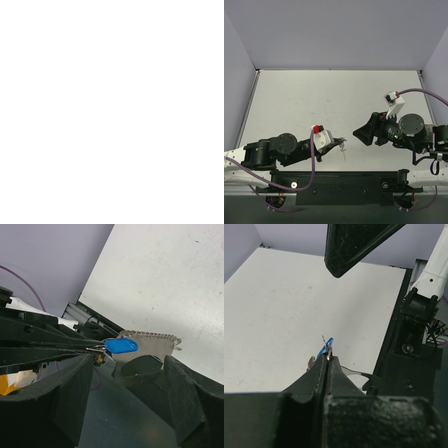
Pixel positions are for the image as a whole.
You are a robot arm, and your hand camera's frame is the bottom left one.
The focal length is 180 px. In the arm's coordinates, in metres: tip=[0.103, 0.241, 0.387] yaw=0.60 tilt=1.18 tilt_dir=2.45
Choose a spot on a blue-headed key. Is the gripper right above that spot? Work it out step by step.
Blue-headed key: pixel (121, 346)
Going straight down, the gripper lands at: (215, 371)
Error right in the image ~ -0.046 m
Error up in the image ~ 0.022 m
Image right, in the arm's axes = (cos(yaw), sin(yaw)) = (cos(0.60), sin(0.60)) = (0.825, 0.565)
Image up, in the arm's axes = (-sin(yaw), cos(yaw)) = (-0.565, 0.825)
Move = error right * image right + error up * image up = -0.046 * (0.825, 0.565) + 0.022 * (-0.565, 0.825) = (-0.050, -0.008) m
Goal = tip + move = (0.103, 0.241) + (-0.050, -0.008) = (0.053, 0.233) m
Distance to move = sqrt((-0.050)**2 + (-0.008)**2) = 0.051 m
Lined up (within 0.02 m)? 0.051 >= 0.02, so no
